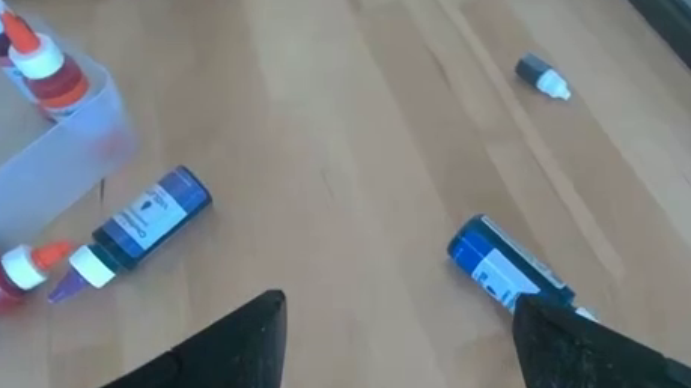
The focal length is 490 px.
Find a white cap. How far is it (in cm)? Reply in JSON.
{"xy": [88, 263], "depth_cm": 31.1}
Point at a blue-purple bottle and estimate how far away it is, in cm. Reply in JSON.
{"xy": [143, 224], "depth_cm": 32.0}
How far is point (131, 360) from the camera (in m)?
0.310
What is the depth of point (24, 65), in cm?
30.8
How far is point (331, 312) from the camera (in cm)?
31.9
